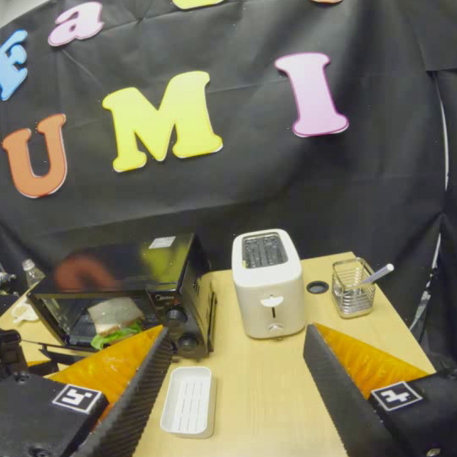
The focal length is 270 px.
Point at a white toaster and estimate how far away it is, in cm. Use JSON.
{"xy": [266, 264], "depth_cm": 45.3}
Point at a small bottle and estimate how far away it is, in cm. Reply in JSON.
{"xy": [34, 275], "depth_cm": 52.5}
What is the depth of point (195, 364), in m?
0.43
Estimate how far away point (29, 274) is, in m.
0.52
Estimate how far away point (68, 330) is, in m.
0.48
